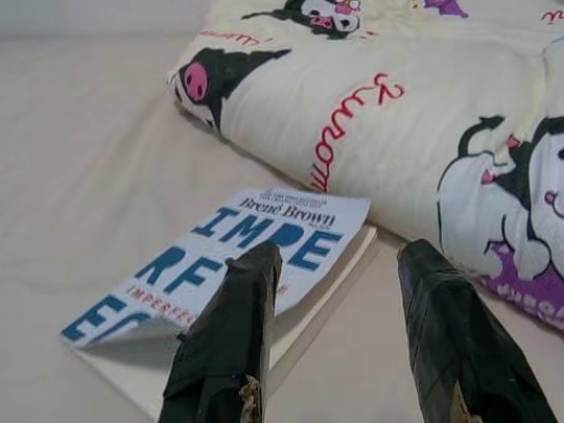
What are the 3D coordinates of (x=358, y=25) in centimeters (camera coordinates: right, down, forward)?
(13.3, -32.3, 72.5)

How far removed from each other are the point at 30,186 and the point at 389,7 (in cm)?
64.3

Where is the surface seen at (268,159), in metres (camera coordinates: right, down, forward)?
(-0.013, -0.052, 0.421)

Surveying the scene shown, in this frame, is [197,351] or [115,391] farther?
[115,391]

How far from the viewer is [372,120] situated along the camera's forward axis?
33.4cm

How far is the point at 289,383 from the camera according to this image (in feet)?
0.84

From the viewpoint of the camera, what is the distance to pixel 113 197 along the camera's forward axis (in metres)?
0.43

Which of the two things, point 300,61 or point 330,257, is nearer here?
point 330,257

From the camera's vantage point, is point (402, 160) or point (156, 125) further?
point (156, 125)

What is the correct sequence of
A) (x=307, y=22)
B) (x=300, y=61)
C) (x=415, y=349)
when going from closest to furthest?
(x=415, y=349)
(x=300, y=61)
(x=307, y=22)

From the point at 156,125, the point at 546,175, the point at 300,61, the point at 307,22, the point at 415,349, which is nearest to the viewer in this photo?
the point at 415,349

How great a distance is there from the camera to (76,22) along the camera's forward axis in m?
0.90

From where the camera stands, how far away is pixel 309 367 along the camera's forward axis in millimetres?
262

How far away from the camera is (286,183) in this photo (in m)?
0.41

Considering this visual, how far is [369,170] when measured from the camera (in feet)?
1.07

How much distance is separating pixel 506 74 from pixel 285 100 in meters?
0.19

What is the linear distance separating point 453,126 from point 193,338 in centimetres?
28.3

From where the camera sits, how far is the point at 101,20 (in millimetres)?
889

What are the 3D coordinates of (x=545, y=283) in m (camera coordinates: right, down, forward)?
(0.157, 0.043, 0.246)

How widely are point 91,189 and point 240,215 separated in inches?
7.09

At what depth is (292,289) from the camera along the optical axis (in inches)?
10.69

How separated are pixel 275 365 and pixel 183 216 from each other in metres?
0.18

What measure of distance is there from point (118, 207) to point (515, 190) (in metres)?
0.34
